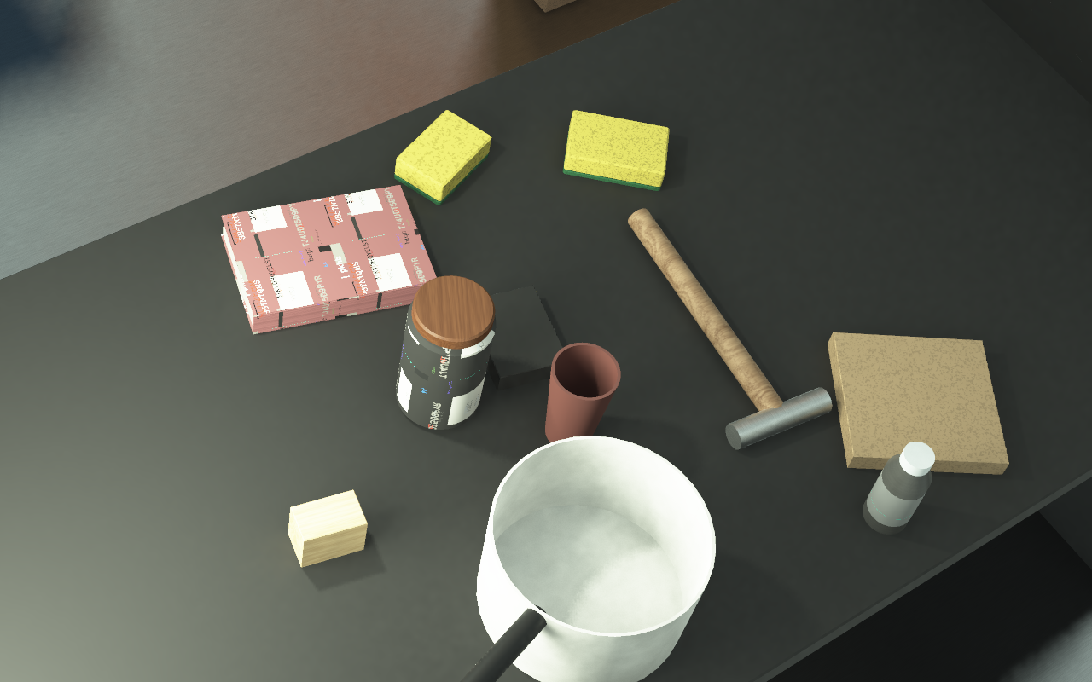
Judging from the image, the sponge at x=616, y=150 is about 0.11 meters long.
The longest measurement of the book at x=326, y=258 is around 0.19 meters.
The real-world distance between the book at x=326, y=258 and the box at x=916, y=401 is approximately 0.61 meters.
